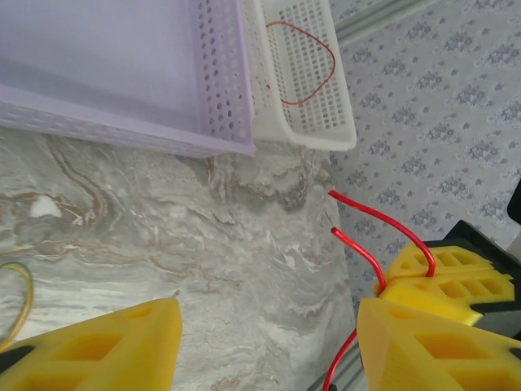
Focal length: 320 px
the lilac perforated plastic basket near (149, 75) z-depth	358 millimeters.
fingertip-to-lilac perforated plastic basket lateral offset	Left 135 millimeters.
up-down alignment to the lilac perforated plastic basket, tool frame	Up 40 millimeters.
